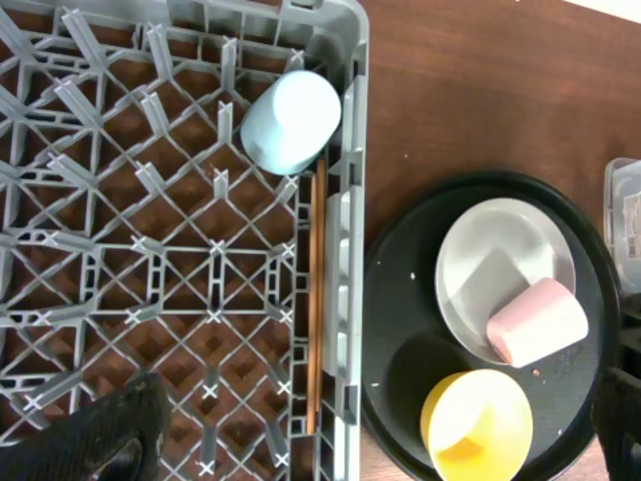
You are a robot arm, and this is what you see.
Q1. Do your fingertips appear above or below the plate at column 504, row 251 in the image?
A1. Below

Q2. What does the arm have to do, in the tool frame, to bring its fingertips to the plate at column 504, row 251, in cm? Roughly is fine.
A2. 14 to the right, 16 down, 38 forward

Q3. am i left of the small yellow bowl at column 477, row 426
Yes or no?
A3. Yes

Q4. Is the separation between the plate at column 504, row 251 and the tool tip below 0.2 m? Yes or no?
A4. No

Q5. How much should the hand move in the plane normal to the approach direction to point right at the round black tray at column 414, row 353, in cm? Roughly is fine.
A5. 3 to the right, 24 down

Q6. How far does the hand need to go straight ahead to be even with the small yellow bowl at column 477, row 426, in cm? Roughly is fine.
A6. 26

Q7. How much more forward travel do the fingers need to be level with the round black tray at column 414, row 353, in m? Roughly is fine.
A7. 0.29

